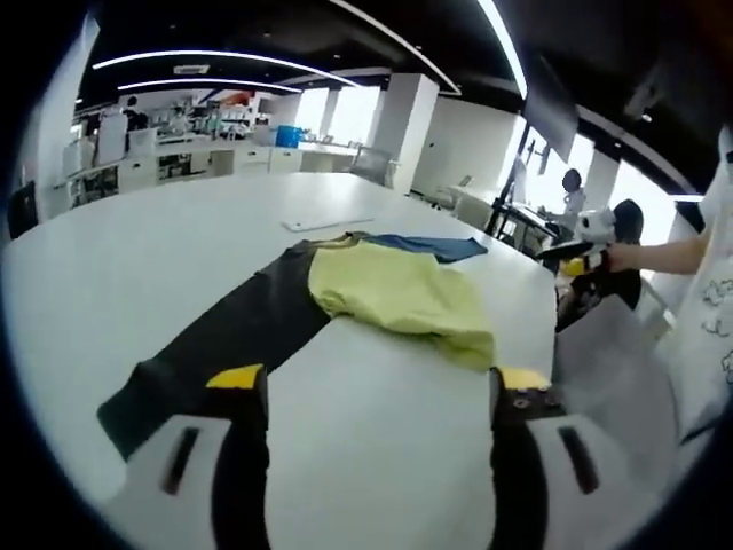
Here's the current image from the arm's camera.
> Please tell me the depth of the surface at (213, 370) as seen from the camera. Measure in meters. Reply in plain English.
0.189 m.
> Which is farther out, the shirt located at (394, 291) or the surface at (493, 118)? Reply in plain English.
My answer is the surface at (493, 118).
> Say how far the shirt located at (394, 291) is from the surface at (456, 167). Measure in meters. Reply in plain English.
approx 5.113 m
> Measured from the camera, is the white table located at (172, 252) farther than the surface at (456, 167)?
no
